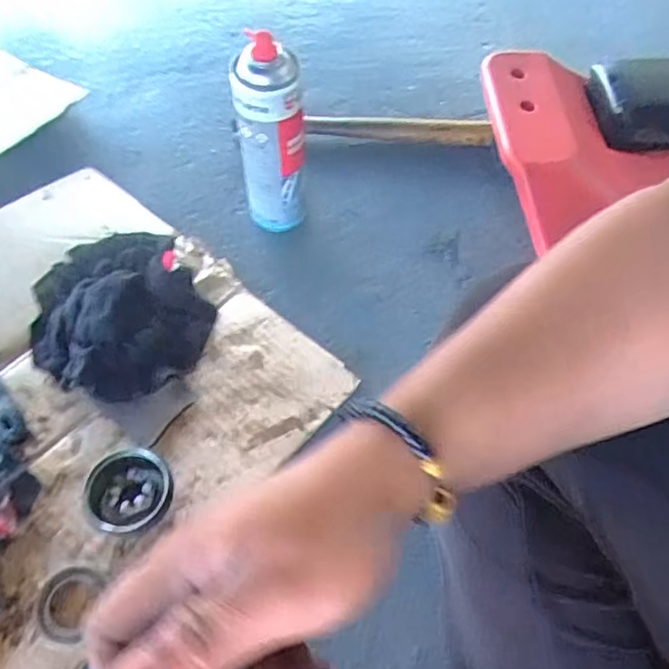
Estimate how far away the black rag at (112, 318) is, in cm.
61.9
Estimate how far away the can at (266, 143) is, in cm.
62.5
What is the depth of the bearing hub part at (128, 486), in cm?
52.2
